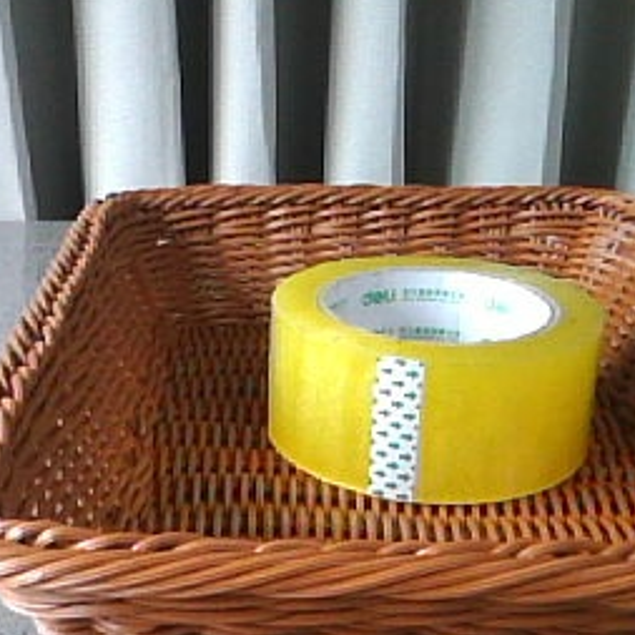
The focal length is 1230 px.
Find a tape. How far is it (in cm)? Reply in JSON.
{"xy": [432, 380], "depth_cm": 37.2}
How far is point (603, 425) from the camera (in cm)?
45.6
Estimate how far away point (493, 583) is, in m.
0.248
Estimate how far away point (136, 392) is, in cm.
44.8
